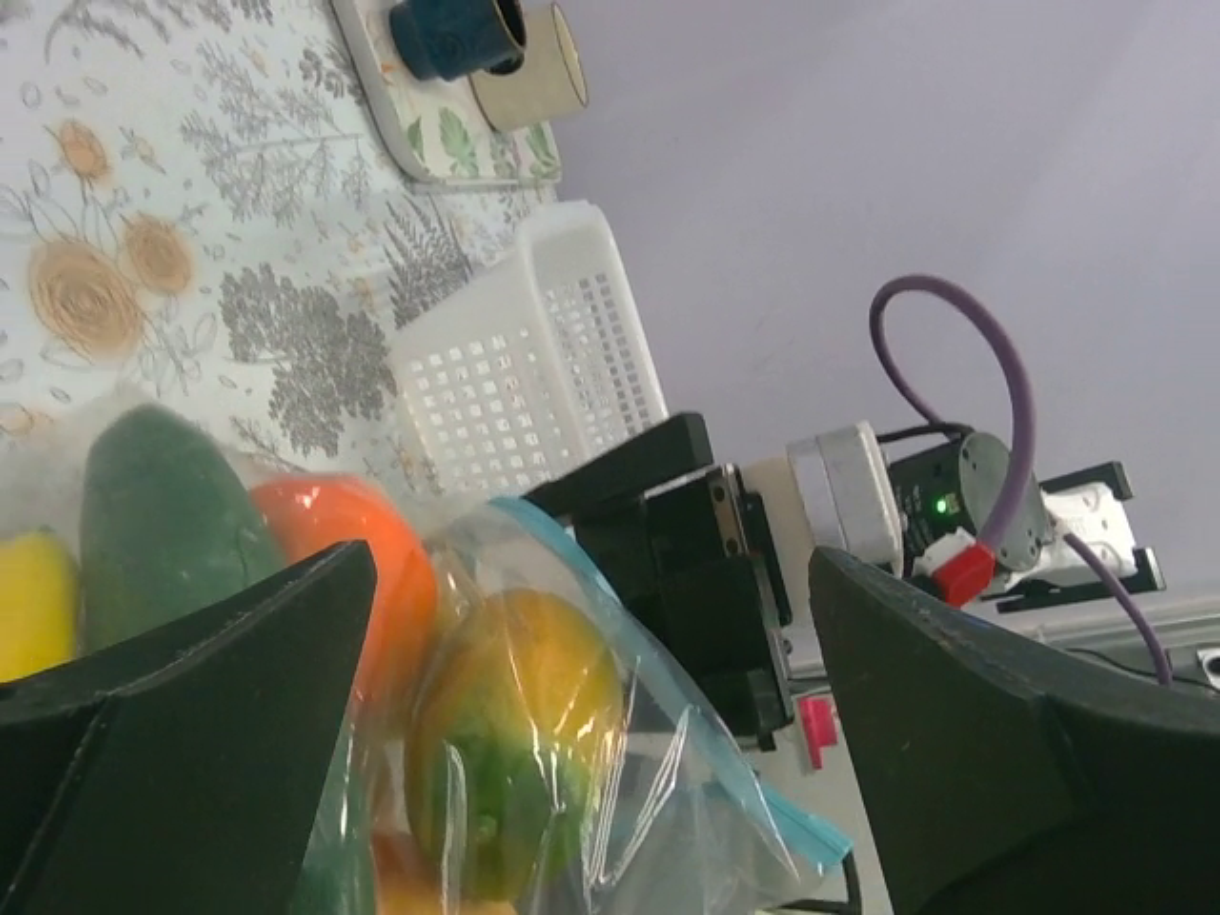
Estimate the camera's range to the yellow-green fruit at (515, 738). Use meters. ~0.177 meters
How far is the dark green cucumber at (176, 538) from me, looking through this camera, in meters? ~0.164 meters
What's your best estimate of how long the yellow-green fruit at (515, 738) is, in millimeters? ~73 millimeters
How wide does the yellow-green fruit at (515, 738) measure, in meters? ~0.050 meters
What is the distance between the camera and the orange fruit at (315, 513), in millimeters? ~193 millimeters
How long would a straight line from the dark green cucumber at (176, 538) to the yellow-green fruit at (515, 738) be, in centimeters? ~8.9 centimeters
